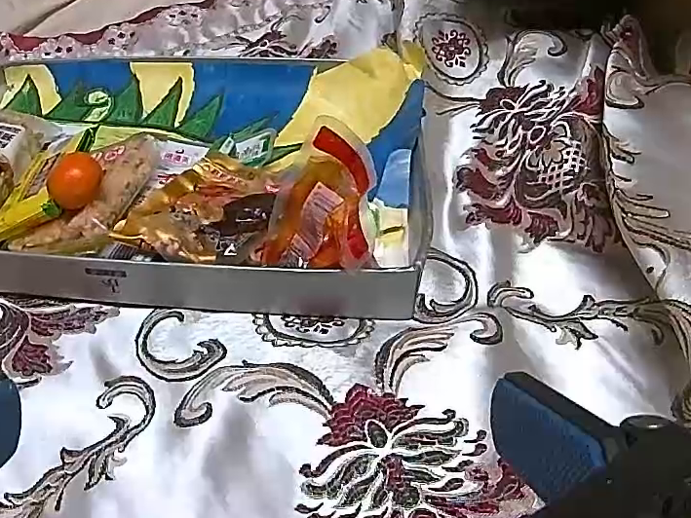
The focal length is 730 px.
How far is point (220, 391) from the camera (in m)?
0.326
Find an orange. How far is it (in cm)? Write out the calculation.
Location: (78, 180)
Endpoints: (55, 203), (95, 159)
Apparent size = sqrt((95 - 55)^2 + (203 - 159)^2) = 59 px
Physical size: about 3.5 cm
Distance = focal length * physical size / apparent size = 730 * 3.5 / 59 = 43.3 cm
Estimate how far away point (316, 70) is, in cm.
57.9
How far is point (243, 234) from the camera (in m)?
0.396
